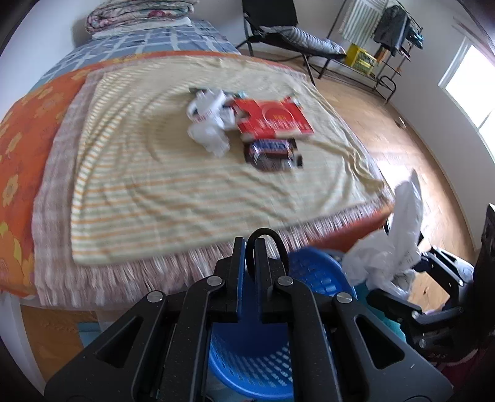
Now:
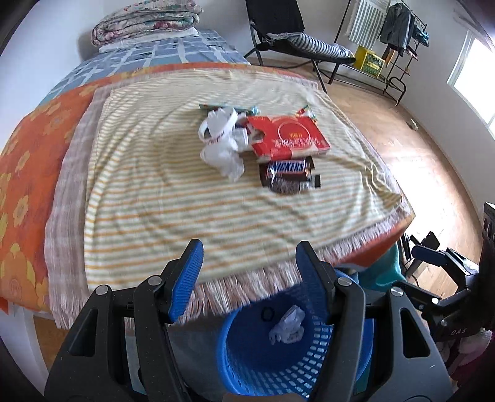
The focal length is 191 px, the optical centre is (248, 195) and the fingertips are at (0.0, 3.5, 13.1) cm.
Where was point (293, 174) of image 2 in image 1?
[276, 154]
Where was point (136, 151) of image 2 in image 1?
[126, 128]
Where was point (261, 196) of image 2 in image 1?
[245, 171]
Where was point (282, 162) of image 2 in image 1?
[266, 141]
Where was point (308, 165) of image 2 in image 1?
[291, 146]
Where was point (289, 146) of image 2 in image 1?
[273, 127]
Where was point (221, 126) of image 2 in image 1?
[208, 105]
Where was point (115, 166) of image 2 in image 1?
[105, 142]
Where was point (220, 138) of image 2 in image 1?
[207, 117]
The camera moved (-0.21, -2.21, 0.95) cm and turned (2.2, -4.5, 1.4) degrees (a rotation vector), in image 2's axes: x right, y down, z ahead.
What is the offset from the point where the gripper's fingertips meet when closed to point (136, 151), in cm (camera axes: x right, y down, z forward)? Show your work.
Same point in image 1: (126, 128)
Lens distortion: too large to triangulate
Depth ~ 24.1 cm
Right of the camera ~ -16.4 cm
Down from the camera ~ -6.5 cm
From the fingertips = (right, down, depth) - fingertips = (-16.4, -6.5, 24.1) - (0.0, 3.5, 13.1) = (-16.4, -10.0, 11.0) cm
Would closing now pinch that exact spot? no
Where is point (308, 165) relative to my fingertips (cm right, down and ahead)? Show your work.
Same point in image 1: (291, 146)
Lens distortion: too large to triangulate
Depth ~ 26.8 cm
Right of the camera ~ 8.8 cm
Down from the camera ~ -4.4 cm
From the fingertips = (right, down, depth) - fingertips = (8.8, -4.4, 26.8) - (0.0, 3.5, 13.1) = (8.8, -7.9, 13.7) cm
Would closing now pinch that exact spot? no
